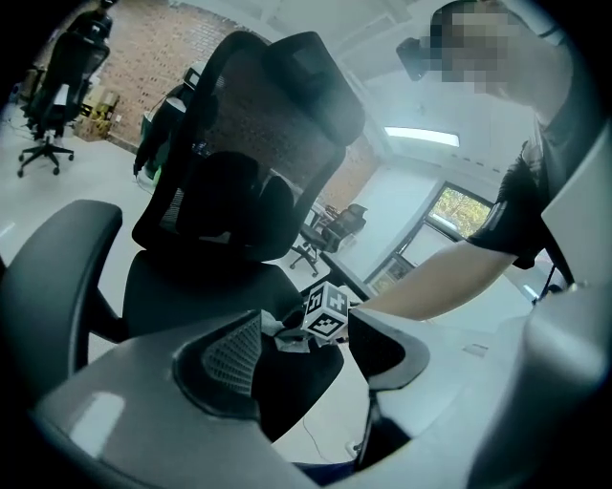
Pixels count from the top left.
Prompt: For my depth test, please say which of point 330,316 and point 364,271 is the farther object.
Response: Point 364,271.

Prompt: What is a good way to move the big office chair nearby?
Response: Hold its backrest and push gently.

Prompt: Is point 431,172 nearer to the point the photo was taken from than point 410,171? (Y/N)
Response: Y.

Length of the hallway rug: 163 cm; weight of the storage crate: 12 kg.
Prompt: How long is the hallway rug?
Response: 163 cm.

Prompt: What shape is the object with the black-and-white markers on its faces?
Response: A cube.

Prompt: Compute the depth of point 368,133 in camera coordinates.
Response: Roughly 2.29 m.

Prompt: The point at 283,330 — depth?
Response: Roughly 0.33 m.

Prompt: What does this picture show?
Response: A fisheye view of an office with a black mesh-backed chair up close, a person reaching in from the right, and a small black-and-white patterned cube near their hand.

